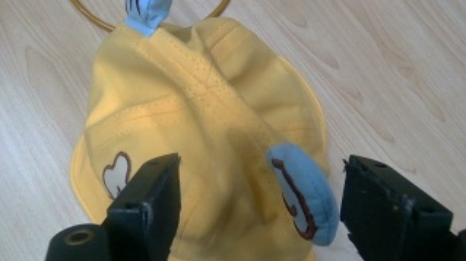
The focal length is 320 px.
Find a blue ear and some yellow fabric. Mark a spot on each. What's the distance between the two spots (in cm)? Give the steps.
Blue ear: pixel (307, 191), depth ~ 11.3 cm
Yellow fabric: pixel (197, 95), depth ~ 12.8 cm
Gap across the image ~ 5.5 cm
Depth gap = 12.8 - 11.3 = 1.5 cm
Distance = sqrt(gap across the image**2 + depth gap**2) = sqrt(5.5**2 + 1.5**2) = 5.7 cm
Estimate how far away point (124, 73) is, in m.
0.177
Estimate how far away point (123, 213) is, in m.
0.071
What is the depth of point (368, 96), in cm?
29.2
